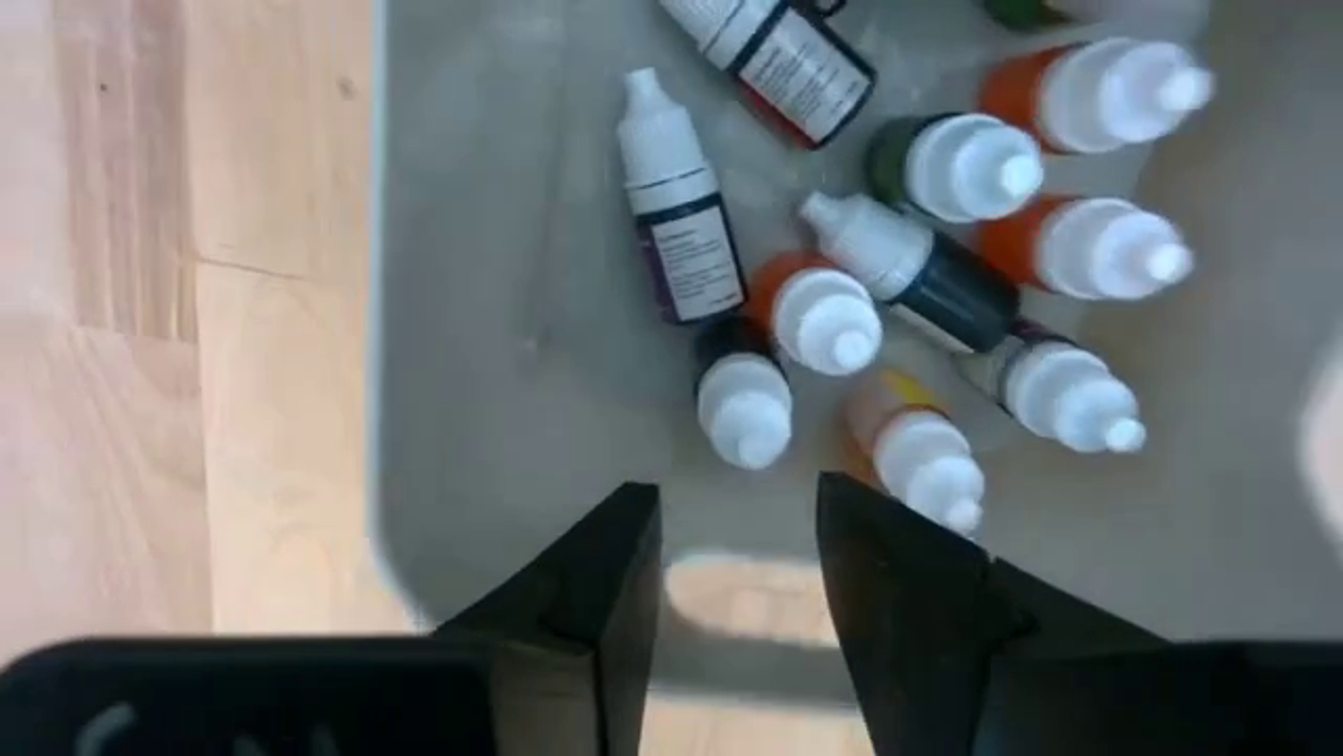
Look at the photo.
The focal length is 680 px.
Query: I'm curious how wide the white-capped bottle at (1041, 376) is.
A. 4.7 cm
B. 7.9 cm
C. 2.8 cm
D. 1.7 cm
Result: D. 1.7 cm
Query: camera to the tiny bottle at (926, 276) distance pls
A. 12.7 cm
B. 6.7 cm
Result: A. 12.7 cm
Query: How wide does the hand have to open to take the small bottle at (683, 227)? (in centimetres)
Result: 1.7 cm
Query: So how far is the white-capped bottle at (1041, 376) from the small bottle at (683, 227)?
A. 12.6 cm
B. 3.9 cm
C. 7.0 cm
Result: C. 7.0 cm
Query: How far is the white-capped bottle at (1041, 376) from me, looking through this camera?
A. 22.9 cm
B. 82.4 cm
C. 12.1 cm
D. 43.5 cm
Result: C. 12.1 cm
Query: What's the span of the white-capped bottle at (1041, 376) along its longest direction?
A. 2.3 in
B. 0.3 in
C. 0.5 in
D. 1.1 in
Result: D. 1.1 in
